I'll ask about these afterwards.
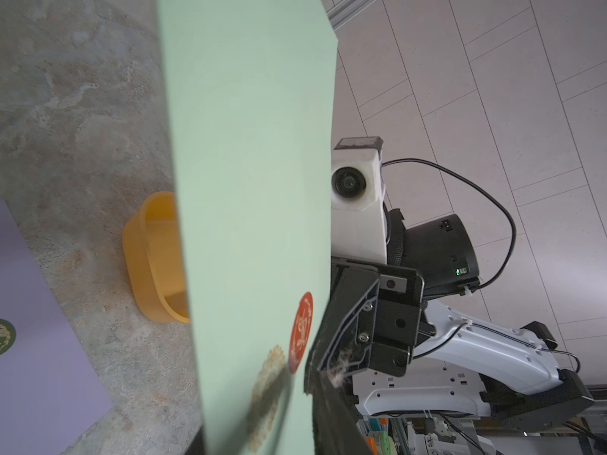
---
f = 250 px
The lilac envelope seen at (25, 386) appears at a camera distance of 19.2 cm.
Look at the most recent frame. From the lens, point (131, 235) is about 28.8 cm away.
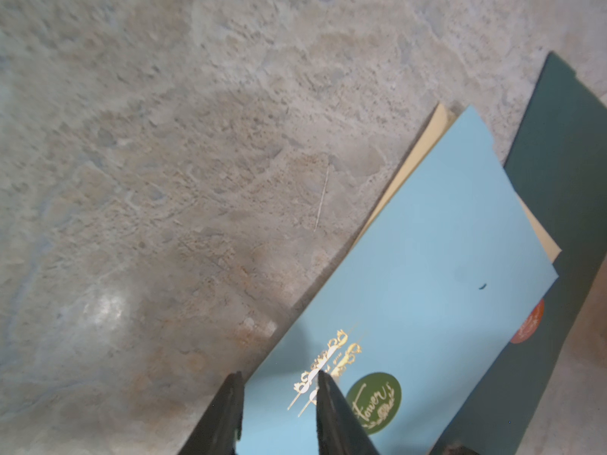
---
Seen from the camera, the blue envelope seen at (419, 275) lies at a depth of 12.1 cm.
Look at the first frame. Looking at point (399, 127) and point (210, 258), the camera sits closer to point (210, 258).
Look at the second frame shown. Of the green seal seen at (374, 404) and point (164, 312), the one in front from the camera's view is point (164, 312).
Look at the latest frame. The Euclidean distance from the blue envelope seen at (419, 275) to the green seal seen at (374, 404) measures 6.2 cm.
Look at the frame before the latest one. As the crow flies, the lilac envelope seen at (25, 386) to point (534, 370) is 52.7 cm.
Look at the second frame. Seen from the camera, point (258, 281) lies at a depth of 9.2 cm.
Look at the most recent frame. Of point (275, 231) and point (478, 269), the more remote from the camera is point (478, 269).
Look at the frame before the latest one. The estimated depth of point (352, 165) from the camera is 16.8 cm.
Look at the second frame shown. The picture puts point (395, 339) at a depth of 12.1 cm.
